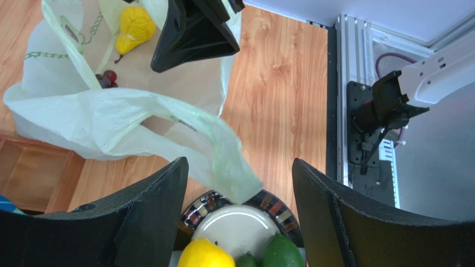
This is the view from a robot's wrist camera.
(1) sideways move needed to align with the bag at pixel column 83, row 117? Round it.
Solution: My estimate is 0.12 m to the left.
(2) Of the wooden compartment box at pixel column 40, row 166 and the plate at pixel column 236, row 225, which do my fingertips lie closer to?
Solution: Closer one's the plate.
(3) How far left or right of the fingertips is the yellow lemon at pixel column 203, row 255? Round it.
Solution: For the yellow lemon at pixel column 203, row 255: 0.05 m to the left.
(4) Along the tool's pointing axis, how far past the tip is the bag? Round it.
Solution: About 0.05 m along the axis.
